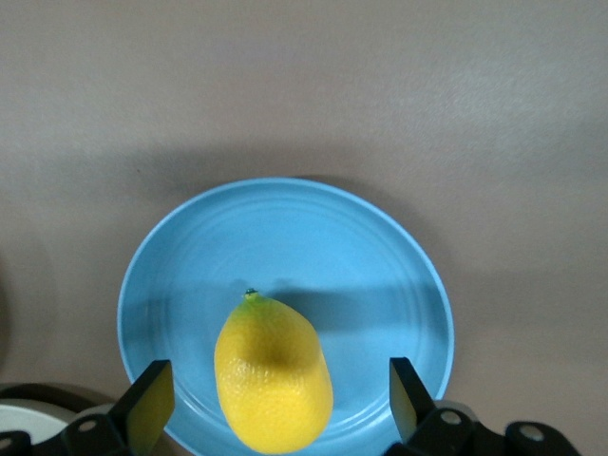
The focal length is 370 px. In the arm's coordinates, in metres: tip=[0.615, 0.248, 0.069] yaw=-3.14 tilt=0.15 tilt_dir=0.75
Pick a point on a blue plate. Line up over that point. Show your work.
Blue plate: at (300, 241)
Spot straight below the gripper: (291, 329)
Error right in the picture ≈ 0.001 m
Error up in the picture ≈ 0.039 m
Picture right, in the arm's axes = (cos(yaw), sin(yaw)) = (cos(-3.14), sin(-3.14)) = (-1.000, -0.002)
Picture up, in the arm's axes = (-sin(yaw), cos(yaw)) = (0.002, -1.000)
Move = error right * picture right + error up * picture up = 0.001 * (-1.000, -0.002) + 0.039 * (0.002, -1.000) = (-0.001, -0.039) m
Target = tip + move = (0.615, 0.248) + (-0.001, -0.039) = (0.614, 0.209) m
Distance to move = sqrt((-0.001)^2 + (-0.039)^2) = 0.039 m
Already lined up (within 0.02 m)? 0.039 >= 0.02, so no
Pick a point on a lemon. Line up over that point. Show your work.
Lemon: at (275, 394)
Spot straight below the gripper: (291, 329)
Error right in the picture ≈ -0.005 m
Error up in the picture ≈ -0.025 m
Picture right, in the arm's axes = (cos(yaw), sin(yaw)) = (cos(-3.14), sin(-3.14)) = (-1.000, -0.002)
Picture up, in the arm's axes = (-sin(yaw), cos(yaw)) = (0.002, -1.000)
Move = error right * picture right + error up * picture up = -0.005 * (-1.000, -0.002) + (-0.025) * (0.002, -1.000) = (0.005, 0.025) m
Target = tip + move = (0.615, 0.248) + (0.005, 0.025) = (0.620, 0.273) m
Distance to move = sqrt(0.005^2 + 0.025^2) = 0.025 m
Already lined up (within 0.02 m)? 0.025 >= 0.02, so no
